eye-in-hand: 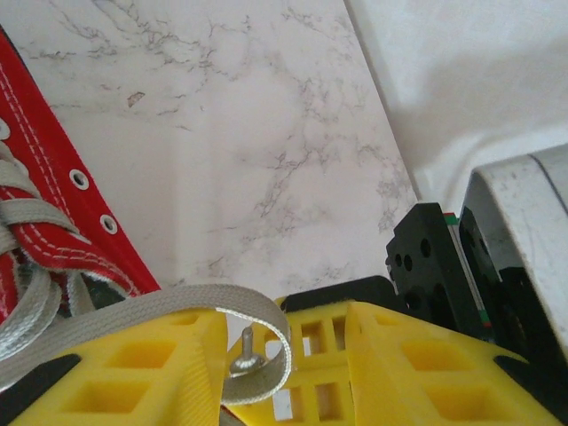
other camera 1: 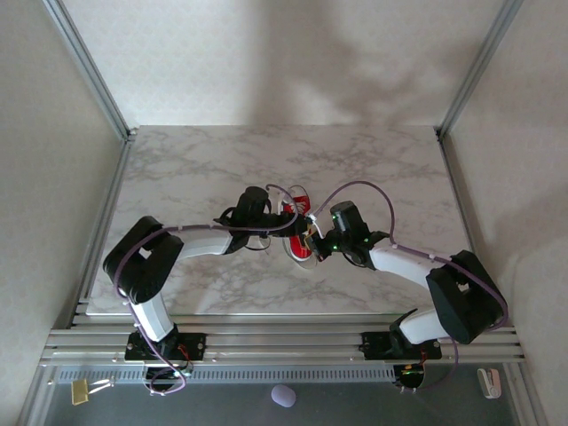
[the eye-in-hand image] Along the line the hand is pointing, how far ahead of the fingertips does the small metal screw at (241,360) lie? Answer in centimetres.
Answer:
0.5 centimeters
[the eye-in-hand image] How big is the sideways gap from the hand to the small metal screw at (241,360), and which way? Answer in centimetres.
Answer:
left 1.4 centimeters
